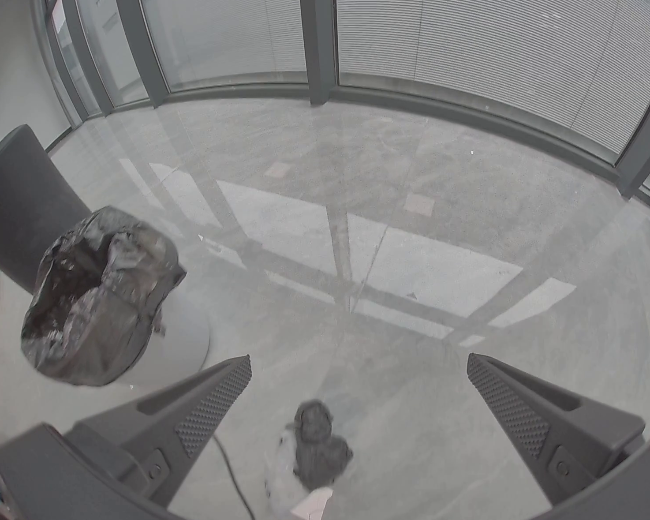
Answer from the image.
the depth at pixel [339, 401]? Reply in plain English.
The range from the camera to pixel [339, 401] is 327 millimetres.

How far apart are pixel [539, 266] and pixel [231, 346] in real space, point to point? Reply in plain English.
In the real scene, pixel [539, 266] and pixel [231, 346] are separated by 666 millimetres, point to point.

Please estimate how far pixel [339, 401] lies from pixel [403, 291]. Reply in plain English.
Taking depth into account, pixel [339, 401] and pixel [403, 291] are 221 millimetres apart.

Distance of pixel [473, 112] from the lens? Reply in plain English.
Pixel [473, 112] is at a depth of 705 millimetres.

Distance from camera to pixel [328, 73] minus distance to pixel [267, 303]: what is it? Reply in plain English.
Depth-wise, pixel [328, 73] exceeds pixel [267, 303] by 402 millimetres.

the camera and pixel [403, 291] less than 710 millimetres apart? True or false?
True.

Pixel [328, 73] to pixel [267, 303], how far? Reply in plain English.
A string stretched from pixel [328, 73] to pixel [267, 303] would measure 996 millimetres.

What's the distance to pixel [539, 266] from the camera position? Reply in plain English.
The camera is separated from pixel [539, 266] by 387 millimetres.

